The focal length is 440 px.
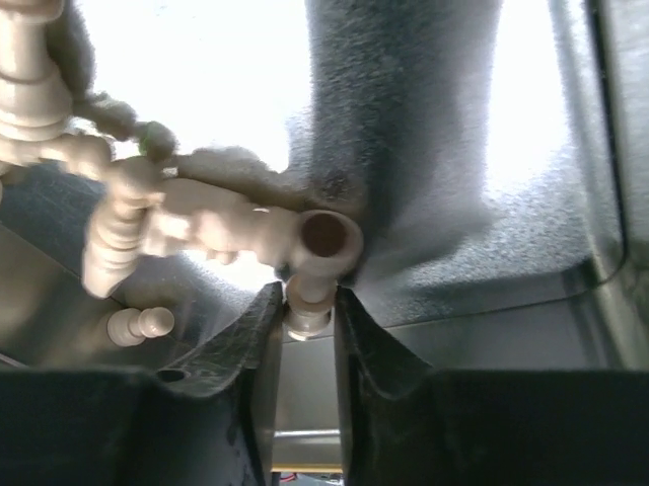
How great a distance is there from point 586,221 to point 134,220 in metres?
0.126

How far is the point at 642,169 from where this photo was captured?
4.06 inches

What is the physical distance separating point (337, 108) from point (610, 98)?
0.057 metres

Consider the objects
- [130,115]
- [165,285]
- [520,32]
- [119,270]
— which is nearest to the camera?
[520,32]

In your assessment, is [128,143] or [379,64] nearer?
[379,64]

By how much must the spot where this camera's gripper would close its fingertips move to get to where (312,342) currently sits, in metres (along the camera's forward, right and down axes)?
(0.027, 0.001, 0.023)

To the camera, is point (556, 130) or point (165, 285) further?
point (165, 285)

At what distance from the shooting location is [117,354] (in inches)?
7.19

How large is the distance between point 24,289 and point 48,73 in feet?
0.320

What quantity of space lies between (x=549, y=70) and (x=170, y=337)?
18.0 centimetres

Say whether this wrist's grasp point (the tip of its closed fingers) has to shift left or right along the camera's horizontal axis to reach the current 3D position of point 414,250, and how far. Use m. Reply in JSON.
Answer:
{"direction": "right", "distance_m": 0.034}

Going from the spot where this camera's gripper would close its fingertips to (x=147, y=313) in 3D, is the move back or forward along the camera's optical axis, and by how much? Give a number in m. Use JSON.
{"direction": "forward", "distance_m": 0.024}

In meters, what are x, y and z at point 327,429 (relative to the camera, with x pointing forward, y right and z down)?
(0.156, 0.001, 0.067)

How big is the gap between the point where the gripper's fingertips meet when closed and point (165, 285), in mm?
61

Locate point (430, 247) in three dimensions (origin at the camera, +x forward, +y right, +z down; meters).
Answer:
(0.135, 0.032, 0.001)

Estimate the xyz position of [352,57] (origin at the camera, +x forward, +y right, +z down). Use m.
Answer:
(0.092, 0.006, -0.039)

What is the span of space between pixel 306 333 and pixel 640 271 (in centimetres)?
9.9

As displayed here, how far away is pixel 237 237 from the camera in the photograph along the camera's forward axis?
122 mm

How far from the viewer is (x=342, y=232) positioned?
4.96 inches

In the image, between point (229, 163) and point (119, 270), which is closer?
point (229, 163)

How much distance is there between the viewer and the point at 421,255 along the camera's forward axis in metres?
0.138

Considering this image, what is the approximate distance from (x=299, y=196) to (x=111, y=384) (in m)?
0.092

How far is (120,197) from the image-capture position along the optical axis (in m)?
0.120

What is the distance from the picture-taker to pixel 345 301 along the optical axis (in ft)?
0.419

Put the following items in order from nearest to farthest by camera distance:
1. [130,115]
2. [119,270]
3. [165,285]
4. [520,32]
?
[520,32]
[130,115]
[119,270]
[165,285]

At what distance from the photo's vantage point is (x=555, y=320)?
140mm

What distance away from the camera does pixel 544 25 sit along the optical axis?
0.082m
